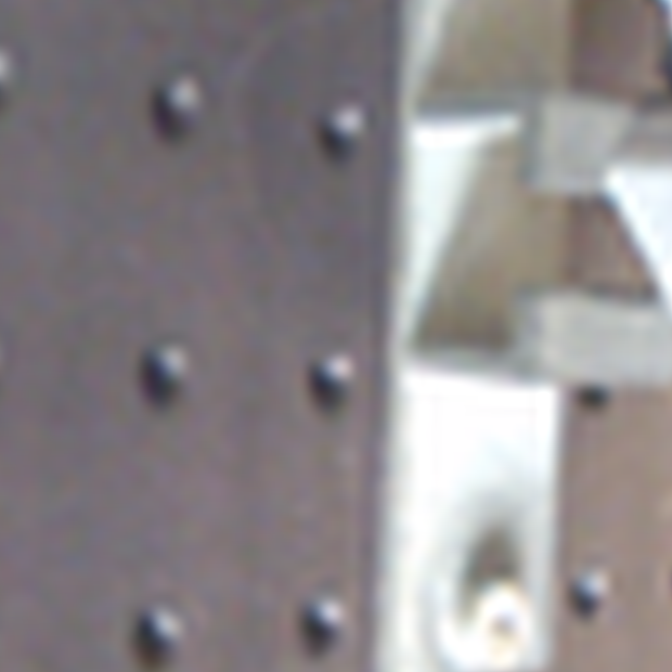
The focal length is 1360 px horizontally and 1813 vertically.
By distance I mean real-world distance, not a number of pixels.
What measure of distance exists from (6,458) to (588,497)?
0.310 ft

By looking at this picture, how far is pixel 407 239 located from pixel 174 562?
0.046 m

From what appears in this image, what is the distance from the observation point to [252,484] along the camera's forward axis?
0.175 m

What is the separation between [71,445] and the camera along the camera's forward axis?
16.0cm

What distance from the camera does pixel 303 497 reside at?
0.588ft

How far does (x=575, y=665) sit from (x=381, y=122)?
73 millimetres

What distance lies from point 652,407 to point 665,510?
14 millimetres

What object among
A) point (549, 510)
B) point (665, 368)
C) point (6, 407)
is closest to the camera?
point (6, 407)

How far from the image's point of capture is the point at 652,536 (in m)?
0.218

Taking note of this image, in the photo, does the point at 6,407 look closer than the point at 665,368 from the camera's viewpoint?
Yes

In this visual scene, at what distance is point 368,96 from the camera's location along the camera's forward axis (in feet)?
0.598

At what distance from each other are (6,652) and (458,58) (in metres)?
0.086

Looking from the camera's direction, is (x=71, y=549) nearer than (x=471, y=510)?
Yes

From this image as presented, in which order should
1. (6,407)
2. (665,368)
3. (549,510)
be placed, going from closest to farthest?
1. (6,407)
2. (665,368)
3. (549,510)

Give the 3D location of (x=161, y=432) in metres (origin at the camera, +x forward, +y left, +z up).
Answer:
(0.167, 0.022, -0.009)

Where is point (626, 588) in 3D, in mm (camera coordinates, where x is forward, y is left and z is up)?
(215, -47, -31)

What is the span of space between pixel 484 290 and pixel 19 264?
0.067m

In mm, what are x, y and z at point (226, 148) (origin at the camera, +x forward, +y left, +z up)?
(170, 14, 18)

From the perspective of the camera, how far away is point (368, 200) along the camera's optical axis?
0.600 feet

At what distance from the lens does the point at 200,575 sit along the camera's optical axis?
0.561 feet

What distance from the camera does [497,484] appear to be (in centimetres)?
19.4

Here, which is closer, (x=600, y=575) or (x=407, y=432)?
(x=407, y=432)

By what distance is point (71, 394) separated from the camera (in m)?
0.160
